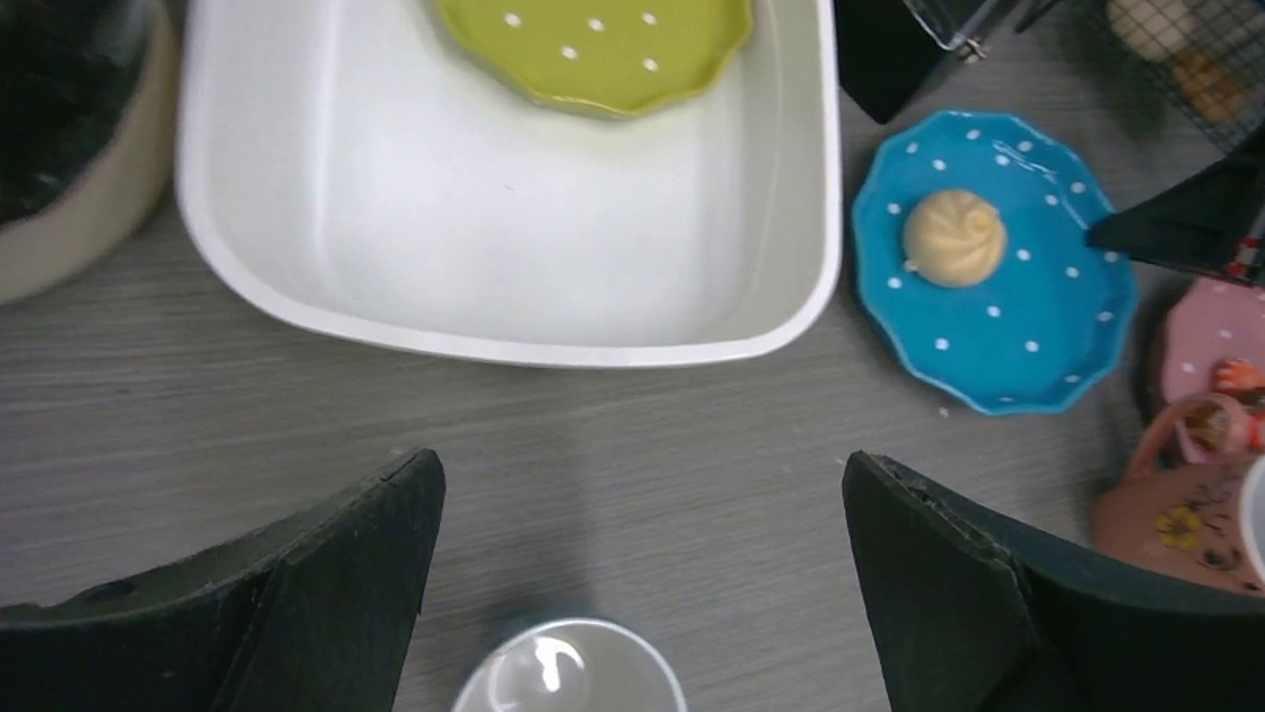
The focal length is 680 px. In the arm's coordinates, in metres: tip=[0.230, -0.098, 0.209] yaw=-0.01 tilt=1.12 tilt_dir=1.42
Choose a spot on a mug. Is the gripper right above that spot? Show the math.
Mug: pixel (566, 693)
Going straight down, the gripper lands at: (547, 503)
Offset right in the image ≈ 0.011 m
Offset up in the image ≈ -0.087 m
Image right, in the arm's axes = (cos(yaw), sin(yaw)) = (cos(-0.01), sin(-0.01)) = (1.000, -0.010)
Image up, in the arm's axes = (-sin(yaw), cos(yaw)) = (0.010, 1.000)
Move = offset right × image right + offset up × image up = 0.011 × (1.000, -0.010) + (-0.087) × (0.010, 1.000) = (0.010, -0.087) m
Target = tip + move = (0.230, -0.098) + (0.010, -0.087) = (0.240, -0.185) m
Distance to move = √(0.010² + (-0.087)²) = 0.088 m
Lined up (within 0.02 m)? 0.088 ≥ 0.02, so no
